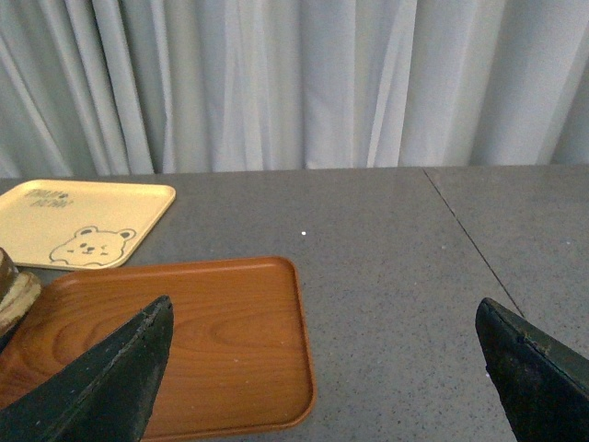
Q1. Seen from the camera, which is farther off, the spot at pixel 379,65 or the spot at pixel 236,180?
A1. The spot at pixel 236,180

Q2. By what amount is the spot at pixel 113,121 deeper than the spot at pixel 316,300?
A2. About 23.3 cm

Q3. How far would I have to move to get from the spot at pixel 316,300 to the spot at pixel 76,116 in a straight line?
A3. About 55.7 cm

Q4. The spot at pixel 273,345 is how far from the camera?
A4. About 37.1 cm

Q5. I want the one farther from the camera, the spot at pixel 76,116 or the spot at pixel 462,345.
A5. The spot at pixel 76,116

